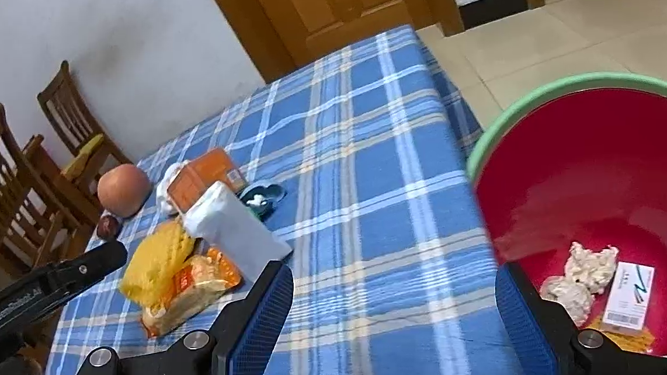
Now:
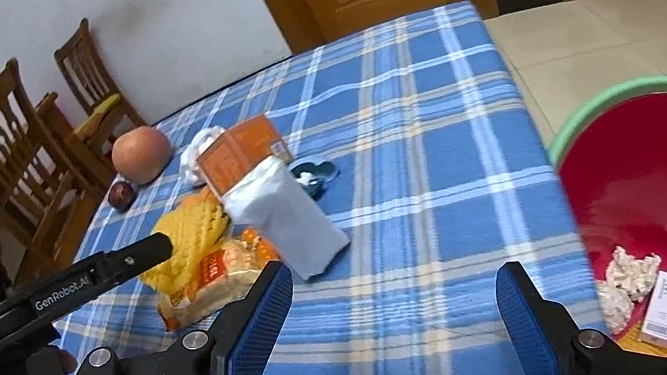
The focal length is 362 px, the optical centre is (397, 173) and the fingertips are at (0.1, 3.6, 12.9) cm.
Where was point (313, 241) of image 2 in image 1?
[257, 251]
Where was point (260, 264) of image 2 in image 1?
[222, 274]
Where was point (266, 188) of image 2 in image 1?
[213, 208]
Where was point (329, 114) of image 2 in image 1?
[280, 142]
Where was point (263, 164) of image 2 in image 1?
[211, 187]
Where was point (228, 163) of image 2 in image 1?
[191, 191]
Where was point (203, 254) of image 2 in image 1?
[175, 270]
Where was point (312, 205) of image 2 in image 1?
[255, 220]
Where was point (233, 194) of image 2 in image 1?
[188, 214]
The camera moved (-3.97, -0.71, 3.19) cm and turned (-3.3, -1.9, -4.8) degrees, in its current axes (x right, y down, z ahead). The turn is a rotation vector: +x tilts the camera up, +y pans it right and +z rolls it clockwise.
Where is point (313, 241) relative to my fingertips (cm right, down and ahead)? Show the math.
In image 1: (257, 251)
Lens distortion: too large to triangulate
Estimated depth: about 18.5 cm
Right of the camera: about -4.4 cm
Down from the camera: about 3.6 cm
From the fingertips = (right, down, depth) - fingertips = (-4.4, 3.6, 18.5) - (0.1, 3.6, 12.9) = (-4.5, 0.0, 5.6) cm
Would the fingertips close on that exact spot? no
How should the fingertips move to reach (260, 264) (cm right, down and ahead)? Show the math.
In image 1: (222, 274)
Lens distortion: too large to triangulate
Estimated depth: about 20.7 cm
Right of the camera: about -8.5 cm
Down from the camera: about 5.6 cm
From the fingertips = (right, down, depth) - fingertips = (-8.5, 5.6, 20.7) - (0.1, 3.6, 12.9) = (-8.6, 2.0, 7.8) cm
Would the fingertips close on that exact spot? no
